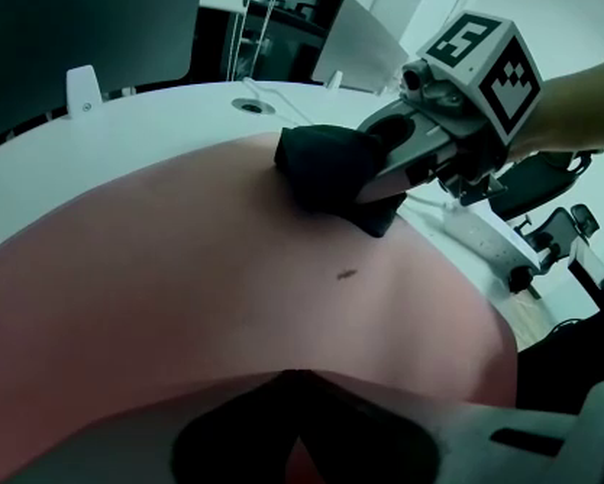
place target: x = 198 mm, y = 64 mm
Question: What's the camera depth reading for the cloth at (323, 168) (millimetres)? Number only.
Answer: 150

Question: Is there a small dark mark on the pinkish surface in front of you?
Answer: Yes, there is a small dark mark on the pinkish surface.

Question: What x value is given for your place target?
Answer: 198 mm

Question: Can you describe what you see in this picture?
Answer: A hand-held gripper with black-and-white patterned markers holds a dark cloth over a pinkish covering on a white table, with office equipment in the background.

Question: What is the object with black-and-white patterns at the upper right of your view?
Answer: It is a cube with black-and-white square markers, mounted on a gripper.

Question: Is pixel (351, 252) or is pixel (165, 378) the farther one from the camera?
Answer: pixel (351, 252)

